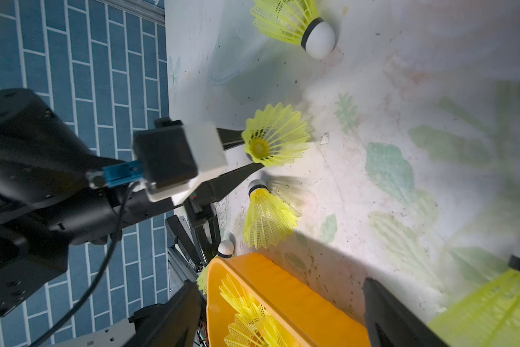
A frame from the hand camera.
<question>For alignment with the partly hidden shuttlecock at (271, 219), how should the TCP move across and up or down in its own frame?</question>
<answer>Aligning the claw with the partly hidden shuttlecock at (271, 219) in the gripper's frame takes 0.005 metres left and 0.074 metres down.</answer>
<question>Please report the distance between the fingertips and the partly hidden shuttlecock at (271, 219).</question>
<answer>From the end effector fingertips to the partly hidden shuttlecock at (271, 219) it is 0.160 metres.</answer>
